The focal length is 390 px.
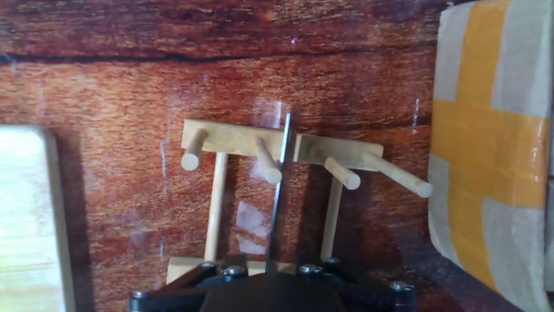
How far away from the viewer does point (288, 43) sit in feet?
0.98

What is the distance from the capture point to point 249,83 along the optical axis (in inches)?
11.78

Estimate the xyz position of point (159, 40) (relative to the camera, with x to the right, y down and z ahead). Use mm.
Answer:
(-86, -81, 283)

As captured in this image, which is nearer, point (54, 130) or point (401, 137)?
point (54, 130)

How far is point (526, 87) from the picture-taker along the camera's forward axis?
209 millimetres

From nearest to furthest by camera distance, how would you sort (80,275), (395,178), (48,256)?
(395,178), (48,256), (80,275)

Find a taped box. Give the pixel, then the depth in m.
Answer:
[494, 130], 0.238 m

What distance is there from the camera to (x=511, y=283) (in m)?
0.24

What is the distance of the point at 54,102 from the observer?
0.28 m

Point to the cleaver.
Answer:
(279, 186)

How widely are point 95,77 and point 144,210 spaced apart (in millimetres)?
104

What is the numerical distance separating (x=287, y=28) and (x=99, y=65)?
0.14 m

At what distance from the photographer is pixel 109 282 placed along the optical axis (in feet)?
1.01

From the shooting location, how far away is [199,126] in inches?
11.39

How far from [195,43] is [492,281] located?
10.38 inches

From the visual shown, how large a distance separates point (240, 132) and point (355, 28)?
0.12m

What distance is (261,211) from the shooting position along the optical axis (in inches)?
12.56

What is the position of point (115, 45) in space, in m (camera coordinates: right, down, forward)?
(-0.116, -0.076, 0.279)
